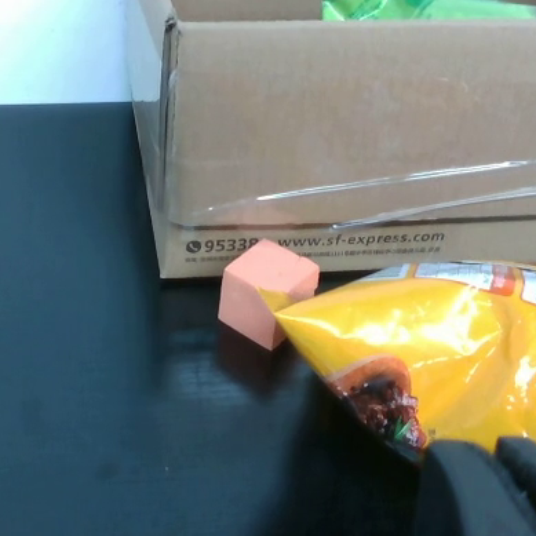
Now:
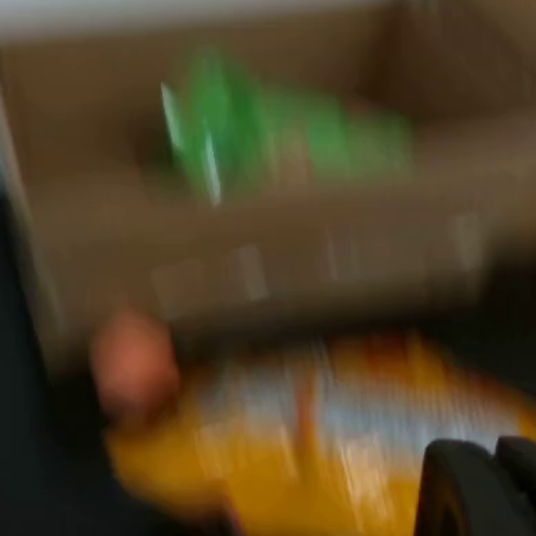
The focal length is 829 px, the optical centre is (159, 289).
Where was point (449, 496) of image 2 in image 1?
on the gripper
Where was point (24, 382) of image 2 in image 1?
[140, 308]
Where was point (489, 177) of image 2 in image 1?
out of view
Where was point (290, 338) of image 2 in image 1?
hidden
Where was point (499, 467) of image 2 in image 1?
on the gripper
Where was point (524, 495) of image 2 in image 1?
on the gripper
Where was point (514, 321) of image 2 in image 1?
out of view
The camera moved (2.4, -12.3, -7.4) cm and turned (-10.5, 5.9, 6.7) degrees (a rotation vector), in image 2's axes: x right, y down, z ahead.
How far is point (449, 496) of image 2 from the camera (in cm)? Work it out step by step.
Match in image 1: it moves with the camera, so can't triangulate
Depth: about 10.1 cm
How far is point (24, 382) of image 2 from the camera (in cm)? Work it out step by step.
Match in image 1: (140, 308)
Lens distortion: small
With the camera's turn undone = (140, 308) rotated by (10.5, -5.9, -6.7) degrees = (47, 162)
Shift in y = 162 - 382 = -220 px
Pixels from centre = 162 - 289 = -127 px
Depth = (focal length * move down - pixels from centre * move ahead) / shift = (829 * (-12.3) - (-127) * (-7.4)) / (-220) = (-10196.7 - 939.8) / (-220) = -11136.5 / (-220) = 50.6 cm
